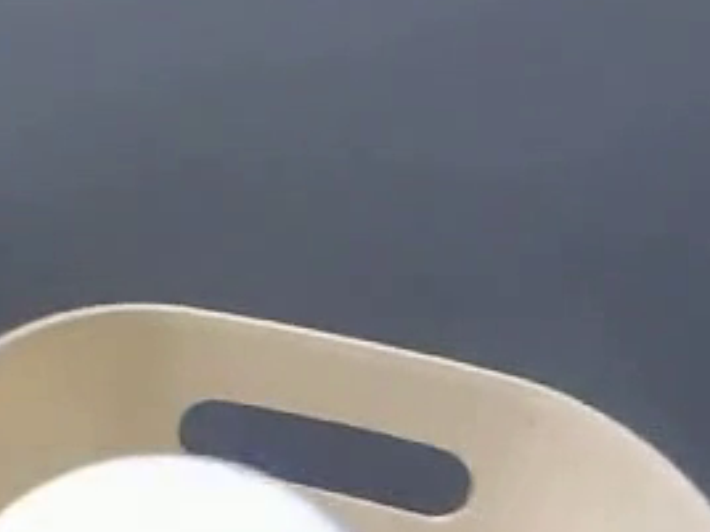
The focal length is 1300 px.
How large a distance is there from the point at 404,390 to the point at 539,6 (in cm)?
10.1

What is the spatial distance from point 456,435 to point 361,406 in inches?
0.97

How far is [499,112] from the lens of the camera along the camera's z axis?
35.3 cm

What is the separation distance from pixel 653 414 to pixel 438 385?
0.105 m

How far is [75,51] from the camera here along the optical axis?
361 mm

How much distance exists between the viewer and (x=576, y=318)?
1.271 feet

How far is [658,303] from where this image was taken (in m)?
0.380

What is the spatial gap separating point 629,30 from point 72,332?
15.5 cm

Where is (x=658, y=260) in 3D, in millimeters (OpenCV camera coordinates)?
(82, -1, 372)

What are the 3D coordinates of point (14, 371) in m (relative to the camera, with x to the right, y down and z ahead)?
(-0.080, 0.025, 0.299)

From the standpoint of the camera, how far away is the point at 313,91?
35.7 centimetres

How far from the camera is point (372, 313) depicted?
1.300 ft

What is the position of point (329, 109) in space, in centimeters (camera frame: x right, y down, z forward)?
(-0.7, -4.3, 35.9)

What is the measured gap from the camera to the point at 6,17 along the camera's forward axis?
14.12 inches

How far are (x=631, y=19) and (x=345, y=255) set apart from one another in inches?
4.10

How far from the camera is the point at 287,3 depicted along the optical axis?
0.344 meters

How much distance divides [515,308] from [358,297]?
0.045 meters

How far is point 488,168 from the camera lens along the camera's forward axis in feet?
1.190
